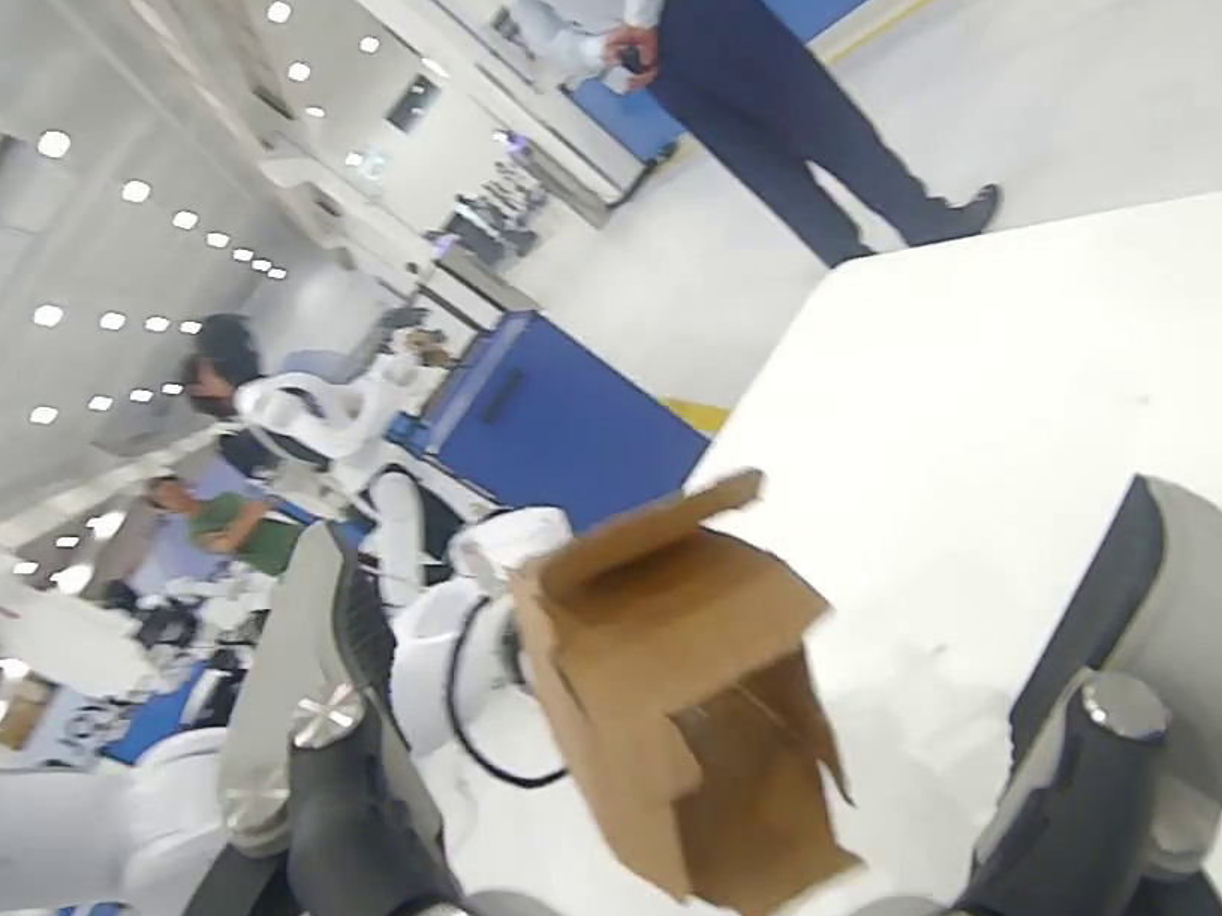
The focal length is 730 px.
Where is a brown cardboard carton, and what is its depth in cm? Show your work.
Pixel: (665, 587)
Endpoints: (619, 518), (796, 896)
Size in pixels = √((796 − 619)² + (896 − 518)²) = 417 px
Physical size ≈ 12.9 cm
Distance from the camera = focal length × physical size / size in pixels = 730 × 12.9 / 417 = 22.6 cm
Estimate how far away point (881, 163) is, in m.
1.811
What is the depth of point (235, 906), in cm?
7.5
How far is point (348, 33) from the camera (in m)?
5.504
